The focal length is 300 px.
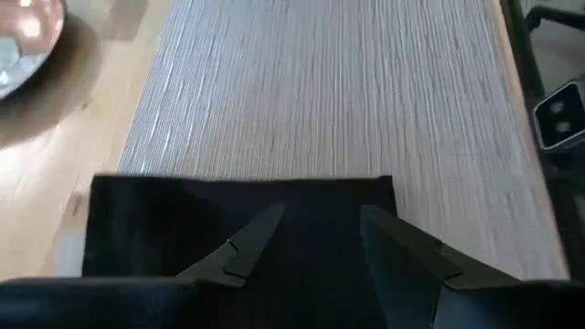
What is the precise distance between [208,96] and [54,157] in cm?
15.6

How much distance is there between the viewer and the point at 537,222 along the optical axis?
0.224 metres

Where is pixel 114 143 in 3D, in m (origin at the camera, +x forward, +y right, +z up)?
(0.277, -0.170, 0.023)

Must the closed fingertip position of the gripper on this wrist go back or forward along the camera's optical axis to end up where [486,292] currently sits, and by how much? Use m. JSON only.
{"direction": "back", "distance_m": 0.064}

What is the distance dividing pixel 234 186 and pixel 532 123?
25.9cm

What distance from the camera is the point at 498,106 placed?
0.264 m

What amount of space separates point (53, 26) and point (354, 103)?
339 millimetres

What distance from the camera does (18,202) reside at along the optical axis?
26.0 centimetres

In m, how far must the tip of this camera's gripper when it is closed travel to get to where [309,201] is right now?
0.124

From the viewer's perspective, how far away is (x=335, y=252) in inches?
8.65

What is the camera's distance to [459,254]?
0.068 m

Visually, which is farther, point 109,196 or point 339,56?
point 339,56

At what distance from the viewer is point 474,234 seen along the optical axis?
0.734ft

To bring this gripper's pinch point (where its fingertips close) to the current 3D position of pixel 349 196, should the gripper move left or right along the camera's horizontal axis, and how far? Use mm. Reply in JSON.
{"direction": "right", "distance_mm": 33}

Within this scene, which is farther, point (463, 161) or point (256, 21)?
point (256, 21)

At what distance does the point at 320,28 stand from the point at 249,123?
5.25 inches

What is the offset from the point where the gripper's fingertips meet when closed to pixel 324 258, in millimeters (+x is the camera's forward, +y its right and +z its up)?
(109, 11, -48)

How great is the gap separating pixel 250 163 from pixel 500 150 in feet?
0.697

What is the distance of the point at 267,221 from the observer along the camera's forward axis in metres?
0.089

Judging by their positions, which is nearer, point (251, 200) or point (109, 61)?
point (251, 200)

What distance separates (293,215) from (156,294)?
198 mm

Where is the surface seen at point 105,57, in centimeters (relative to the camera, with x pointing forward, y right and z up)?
(32.2, -20.8, 12.1)

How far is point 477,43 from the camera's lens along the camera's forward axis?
0.961ft

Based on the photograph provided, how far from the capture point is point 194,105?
11.27 inches

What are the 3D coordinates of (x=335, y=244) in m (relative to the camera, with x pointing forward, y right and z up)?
(0.222, 0.031, -0.058)
